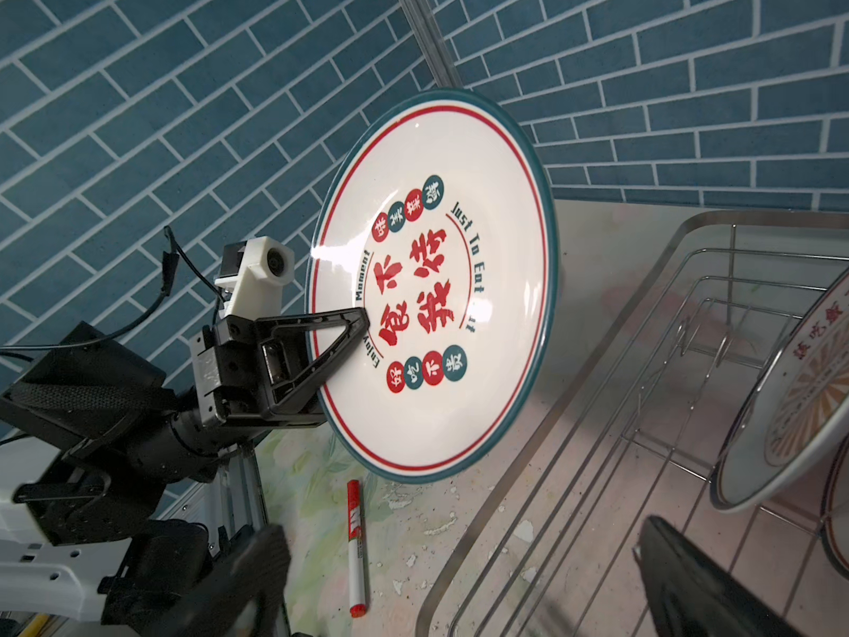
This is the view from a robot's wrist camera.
Which direction, left or right, do you sweep the red marker located at x=355, y=545 to get it closer to the gripper, as the camera sees it?
=> right
If the gripper swept sideways toward the red marker located at x=355, y=545, which of its sides, left or right, would the gripper reach last, as seen from the camera?
=> left
